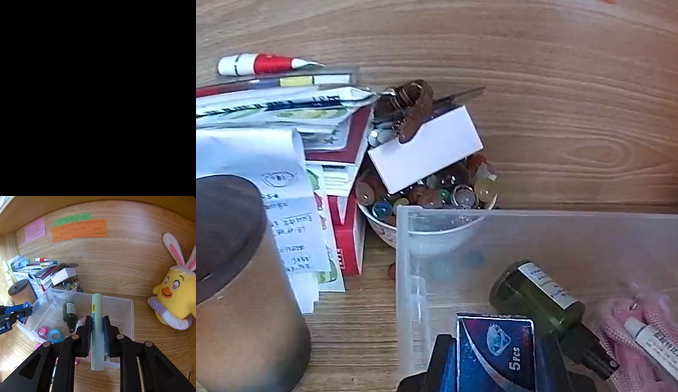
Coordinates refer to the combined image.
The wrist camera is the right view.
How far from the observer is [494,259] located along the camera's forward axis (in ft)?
0.834

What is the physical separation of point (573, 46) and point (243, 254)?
283 millimetres

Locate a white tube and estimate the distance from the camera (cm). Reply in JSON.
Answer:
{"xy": [677, 367], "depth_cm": 15.0}

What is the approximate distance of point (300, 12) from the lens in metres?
0.249

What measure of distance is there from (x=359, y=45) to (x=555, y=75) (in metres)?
0.165

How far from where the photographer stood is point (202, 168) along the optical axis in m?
0.167

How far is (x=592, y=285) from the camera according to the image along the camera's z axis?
26.7 centimetres

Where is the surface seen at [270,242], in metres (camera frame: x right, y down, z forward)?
(-0.082, 0.019, 0.163)

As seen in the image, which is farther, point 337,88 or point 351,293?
point 351,293

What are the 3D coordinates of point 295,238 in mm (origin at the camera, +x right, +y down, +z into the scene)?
(-94, 25, 228)

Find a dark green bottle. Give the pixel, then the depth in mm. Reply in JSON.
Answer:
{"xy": [540, 296], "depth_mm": 208}

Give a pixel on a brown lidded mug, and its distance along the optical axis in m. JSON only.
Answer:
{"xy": [214, 287], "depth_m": 0.126}

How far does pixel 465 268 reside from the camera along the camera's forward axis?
262mm

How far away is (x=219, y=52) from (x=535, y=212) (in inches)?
11.27

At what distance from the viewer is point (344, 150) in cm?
20.7

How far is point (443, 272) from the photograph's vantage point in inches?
10.31

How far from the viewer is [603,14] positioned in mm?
262

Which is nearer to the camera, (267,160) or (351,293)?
(267,160)

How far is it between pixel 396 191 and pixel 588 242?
142 mm

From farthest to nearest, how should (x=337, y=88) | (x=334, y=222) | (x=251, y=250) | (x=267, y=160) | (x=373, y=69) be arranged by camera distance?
1. (x=373, y=69)
2. (x=334, y=222)
3. (x=337, y=88)
4. (x=267, y=160)
5. (x=251, y=250)
